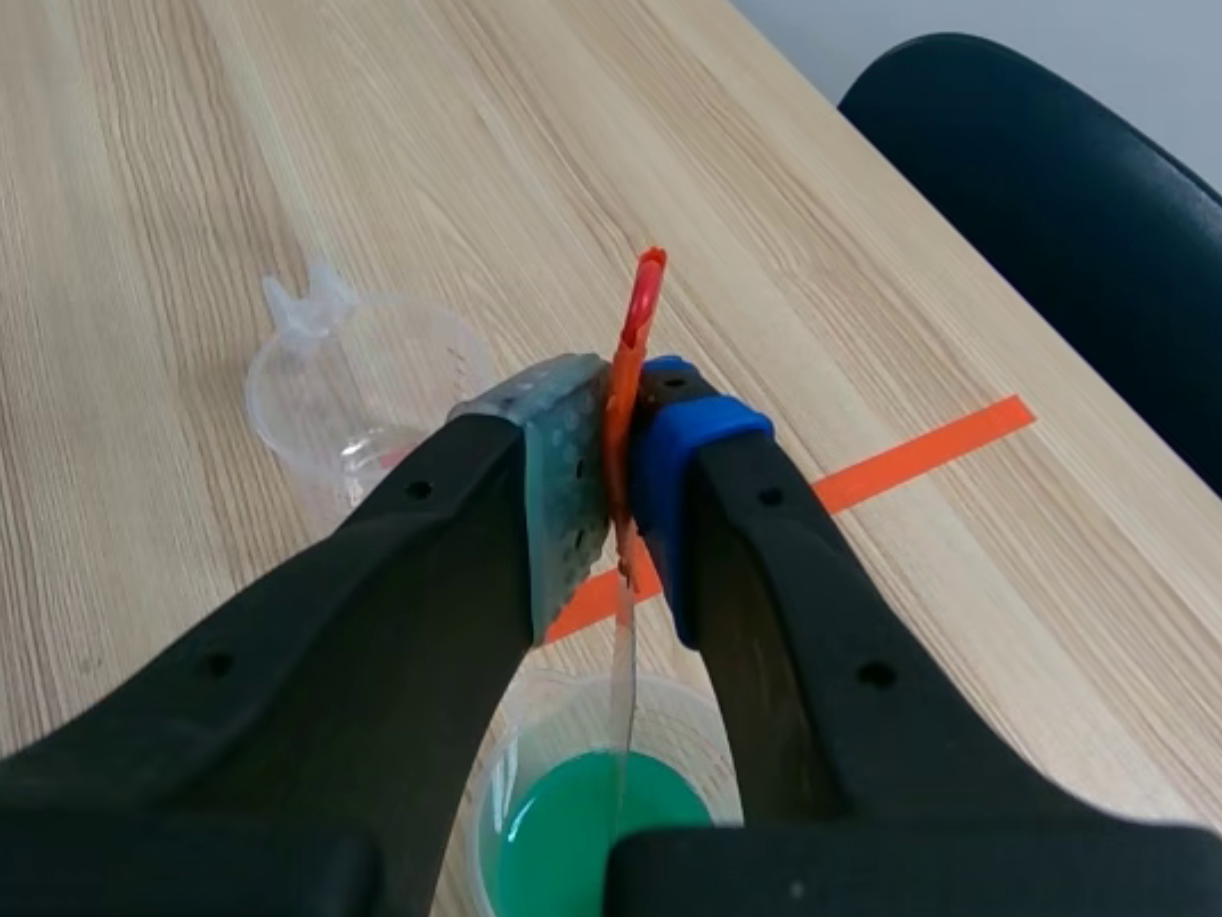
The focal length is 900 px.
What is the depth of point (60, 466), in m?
0.40
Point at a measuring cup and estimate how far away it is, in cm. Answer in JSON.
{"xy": [359, 375], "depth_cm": 42.1}
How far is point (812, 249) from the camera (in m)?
0.57
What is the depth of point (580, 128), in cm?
61.1
